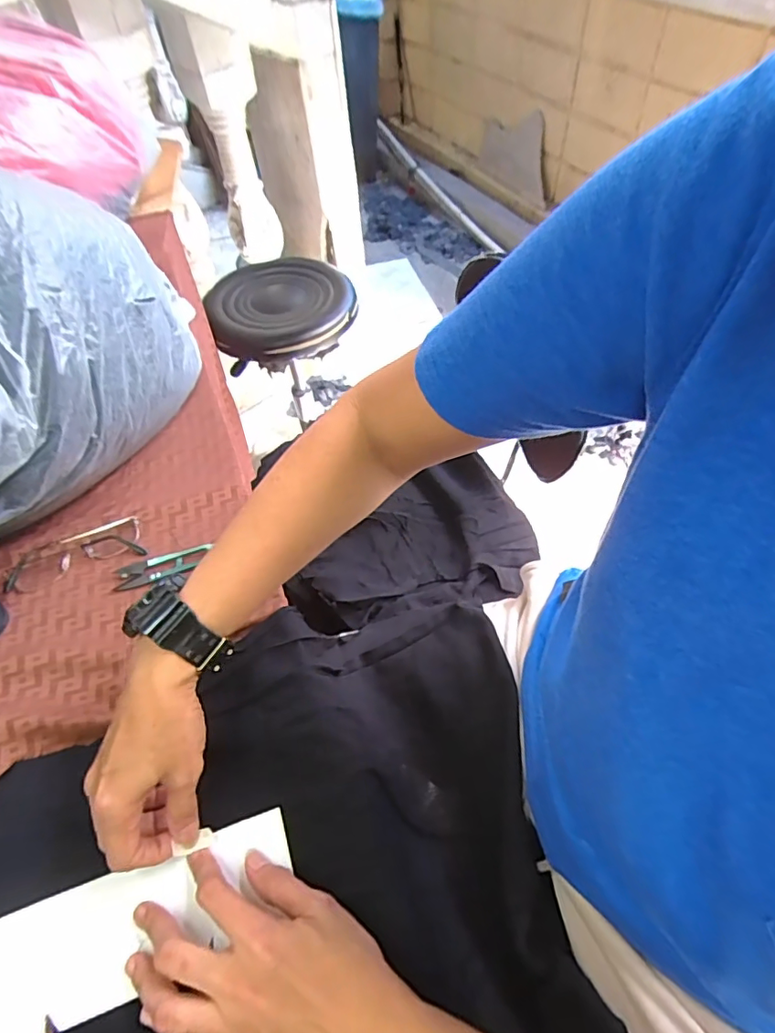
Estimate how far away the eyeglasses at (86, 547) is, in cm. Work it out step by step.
Edge pixels: (5, 576), (140, 535)
Real span ≈ 14.0 cm
Span in the image = √((140 - 5)² + (576 - 535)²) = 141 px
Focal length ≈ 520 px
Depth = focal length × real span / span in the image = 520 × 14.0 / 141 = 51.6 cm
